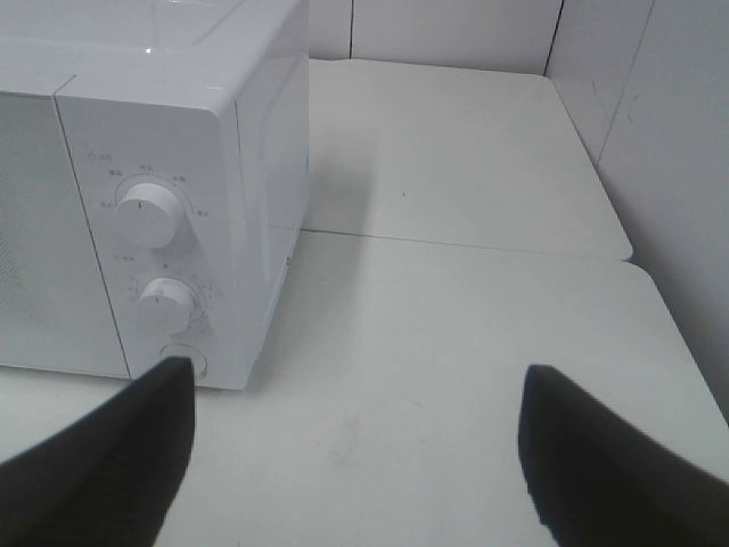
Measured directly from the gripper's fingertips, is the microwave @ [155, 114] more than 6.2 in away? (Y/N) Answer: Y.
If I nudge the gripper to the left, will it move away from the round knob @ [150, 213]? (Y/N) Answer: N.
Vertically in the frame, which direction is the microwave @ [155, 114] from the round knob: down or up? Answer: Up.
